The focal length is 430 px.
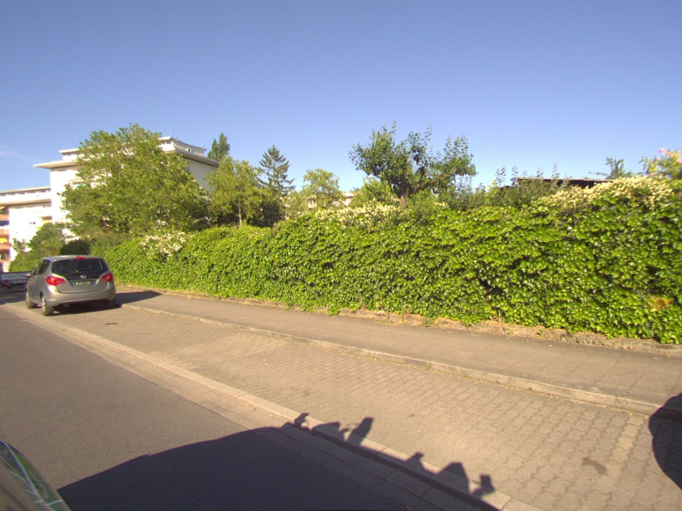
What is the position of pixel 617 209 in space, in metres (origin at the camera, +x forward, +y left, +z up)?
(5.30, -3.54, 0.57)

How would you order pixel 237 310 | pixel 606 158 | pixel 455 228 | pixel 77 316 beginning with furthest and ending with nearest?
pixel 606 158, pixel 77 316, pixel 237 310, pixel 455 228

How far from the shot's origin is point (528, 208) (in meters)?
6.52

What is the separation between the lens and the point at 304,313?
893cm

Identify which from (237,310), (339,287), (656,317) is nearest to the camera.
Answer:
(656,317)

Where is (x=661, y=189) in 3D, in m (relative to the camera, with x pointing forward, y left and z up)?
(5.15, -3.99, 0.80)

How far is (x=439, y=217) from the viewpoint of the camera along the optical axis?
7145mm

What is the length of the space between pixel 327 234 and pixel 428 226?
8.43ft

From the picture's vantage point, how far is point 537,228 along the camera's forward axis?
596 centimetres

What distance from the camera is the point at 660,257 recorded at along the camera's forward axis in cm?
498

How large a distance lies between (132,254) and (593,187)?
17.4 metres

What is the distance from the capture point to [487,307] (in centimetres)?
680

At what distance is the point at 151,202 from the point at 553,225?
36458 millimetres

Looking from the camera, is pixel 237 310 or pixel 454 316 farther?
pixel 237 310

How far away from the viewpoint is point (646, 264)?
5158mm

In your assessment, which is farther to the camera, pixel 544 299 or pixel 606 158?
pixel 606 158

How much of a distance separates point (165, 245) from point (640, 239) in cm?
1439

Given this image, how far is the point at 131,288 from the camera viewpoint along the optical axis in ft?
56.9

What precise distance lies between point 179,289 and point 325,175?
167 feet

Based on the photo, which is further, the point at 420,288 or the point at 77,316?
the point at 77,316

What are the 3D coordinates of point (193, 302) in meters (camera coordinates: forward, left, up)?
(11.96, 4.08, -1.26)

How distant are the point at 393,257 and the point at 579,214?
312cm

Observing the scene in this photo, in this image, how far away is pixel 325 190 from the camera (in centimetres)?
6267
